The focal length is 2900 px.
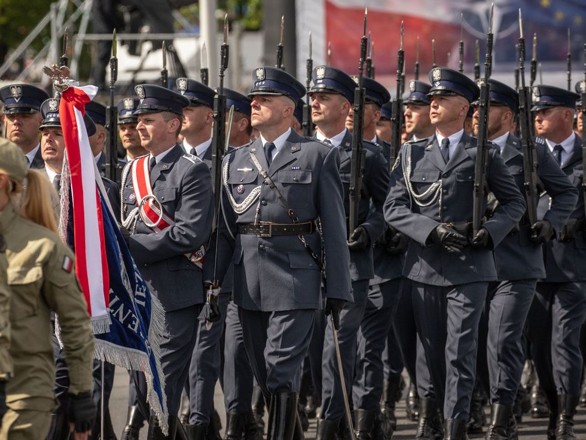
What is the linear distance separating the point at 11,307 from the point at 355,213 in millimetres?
6665

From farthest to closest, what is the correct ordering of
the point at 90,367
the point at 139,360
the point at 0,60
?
the point at 0,60 > the point at 139,360 > the point at 90,367

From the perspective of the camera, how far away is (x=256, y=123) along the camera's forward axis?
610 inches

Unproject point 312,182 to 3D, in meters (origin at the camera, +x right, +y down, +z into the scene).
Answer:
(0.10, -0.20, 15.03)

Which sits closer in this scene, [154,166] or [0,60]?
[154,166]

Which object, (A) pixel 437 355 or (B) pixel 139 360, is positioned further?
(A) pixel 437 355

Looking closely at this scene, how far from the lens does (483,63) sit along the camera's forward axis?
34099mm

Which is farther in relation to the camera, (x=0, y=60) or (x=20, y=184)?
(x=0, y=60)

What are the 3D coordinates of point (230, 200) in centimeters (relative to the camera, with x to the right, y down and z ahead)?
(-34, -11, 1545)

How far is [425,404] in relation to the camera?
17946mm

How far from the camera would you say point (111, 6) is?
1446 inches

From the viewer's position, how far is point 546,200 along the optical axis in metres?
19.0

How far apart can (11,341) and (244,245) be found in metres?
4.48

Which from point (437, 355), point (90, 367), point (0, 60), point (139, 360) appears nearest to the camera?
point (90, 367)

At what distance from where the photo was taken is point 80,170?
1428 cm

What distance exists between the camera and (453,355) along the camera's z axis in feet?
54.0

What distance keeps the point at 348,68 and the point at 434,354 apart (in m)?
17.8

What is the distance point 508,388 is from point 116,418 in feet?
13.3

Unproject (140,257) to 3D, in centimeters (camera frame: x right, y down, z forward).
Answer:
(-80, 20, 1511)

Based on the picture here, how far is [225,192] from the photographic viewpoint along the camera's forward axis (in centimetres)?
1549

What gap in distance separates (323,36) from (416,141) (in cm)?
1749

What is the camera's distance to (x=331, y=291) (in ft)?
49.0

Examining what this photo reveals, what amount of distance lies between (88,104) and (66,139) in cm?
378
